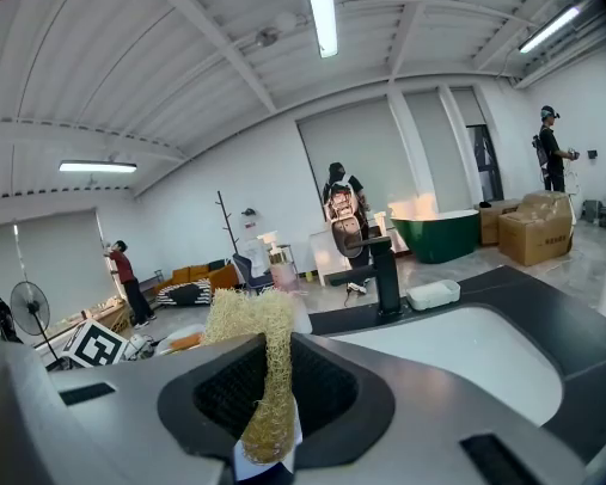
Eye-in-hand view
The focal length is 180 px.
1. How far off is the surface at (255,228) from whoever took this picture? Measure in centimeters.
I'd say 292.6 cm.
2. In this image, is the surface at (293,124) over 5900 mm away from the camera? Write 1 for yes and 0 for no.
0
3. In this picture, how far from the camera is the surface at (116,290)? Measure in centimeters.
The depth is 254.6 cm.
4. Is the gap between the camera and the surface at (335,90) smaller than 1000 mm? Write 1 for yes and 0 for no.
0
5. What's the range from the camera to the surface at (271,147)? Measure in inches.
The surface at (271,147) sits about 108.8 in away.
